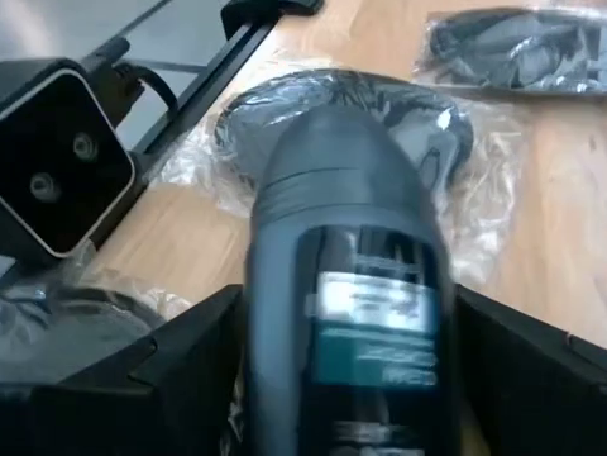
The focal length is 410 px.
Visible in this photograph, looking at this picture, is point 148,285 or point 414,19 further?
point 414,19

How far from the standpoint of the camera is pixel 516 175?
145 mm

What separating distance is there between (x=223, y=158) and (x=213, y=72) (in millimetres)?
75

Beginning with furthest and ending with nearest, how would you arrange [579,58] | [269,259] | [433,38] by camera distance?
[433,38], [579,58], [269,259]

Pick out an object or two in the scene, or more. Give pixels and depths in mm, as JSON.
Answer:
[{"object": "grey stick", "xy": [368, 316], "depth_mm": 76}]

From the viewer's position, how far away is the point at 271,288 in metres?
0.084

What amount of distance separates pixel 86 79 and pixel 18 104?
0.077 feet

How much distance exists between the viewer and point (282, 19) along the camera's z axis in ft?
0.803

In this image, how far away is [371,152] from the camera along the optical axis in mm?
102

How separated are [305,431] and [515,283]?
0.255 feet

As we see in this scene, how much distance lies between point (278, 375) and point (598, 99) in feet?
0.583

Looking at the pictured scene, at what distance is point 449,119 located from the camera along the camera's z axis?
5.95 inches

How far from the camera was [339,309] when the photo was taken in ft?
0.251

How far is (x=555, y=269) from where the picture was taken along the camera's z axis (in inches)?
4.66

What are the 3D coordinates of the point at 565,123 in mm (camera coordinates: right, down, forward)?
(104, -41, 162)

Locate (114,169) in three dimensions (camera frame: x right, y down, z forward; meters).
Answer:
(-0.062, -0.019, 0.134)

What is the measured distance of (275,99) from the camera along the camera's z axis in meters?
0.165

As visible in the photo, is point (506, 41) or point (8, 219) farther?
point (506, 41)
